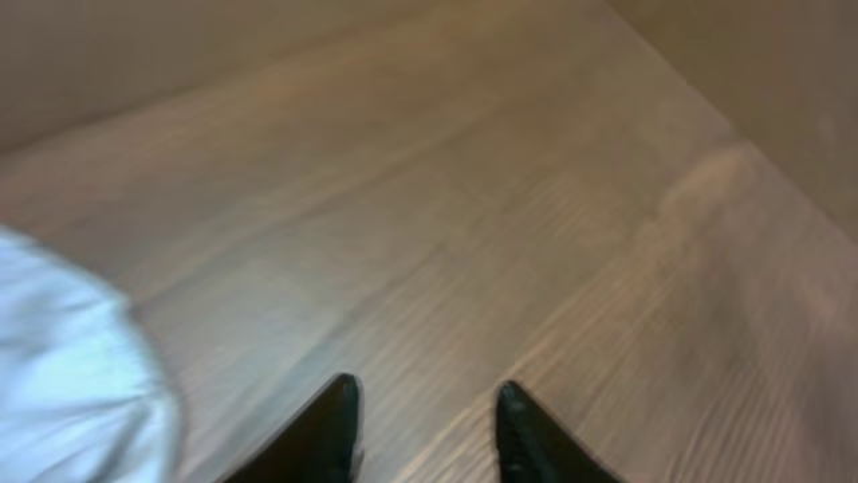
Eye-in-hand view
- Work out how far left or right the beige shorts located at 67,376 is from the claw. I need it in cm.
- Left by 24.0 cm.
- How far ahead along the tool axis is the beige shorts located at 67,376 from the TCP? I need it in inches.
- 5.7 in.
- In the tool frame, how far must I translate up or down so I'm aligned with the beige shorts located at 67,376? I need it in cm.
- Down by 13.2 cm.
